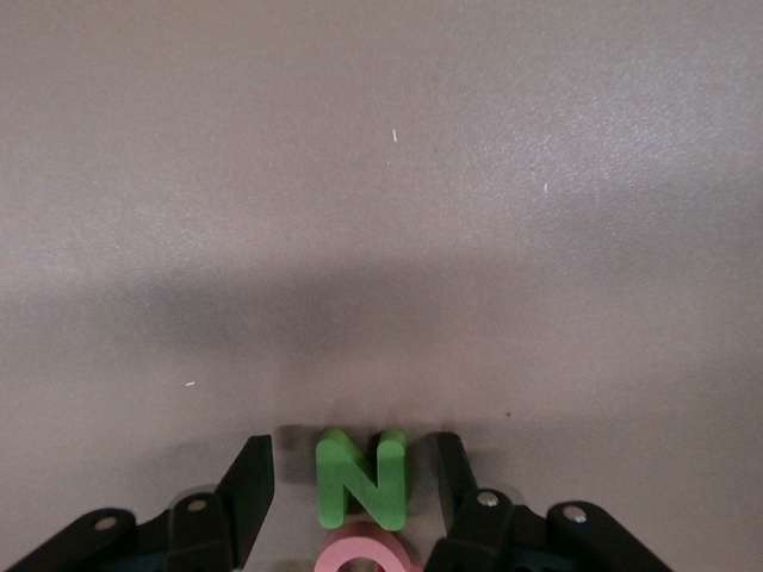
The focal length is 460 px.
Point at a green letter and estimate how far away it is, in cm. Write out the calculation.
Position in the image: (342, 467)
Edge pixels: (317, 480), (405, 480)
Span in pixels = 405 - 317 = 88 px
Physical span ≈ 2.8 cm
Distance from the camera = focal length × physical span / span in pixels = 460 × 2.8 / 88 = 14.6 cm
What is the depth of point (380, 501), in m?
0.145
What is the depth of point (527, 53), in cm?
13.9
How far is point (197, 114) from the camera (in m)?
0.150
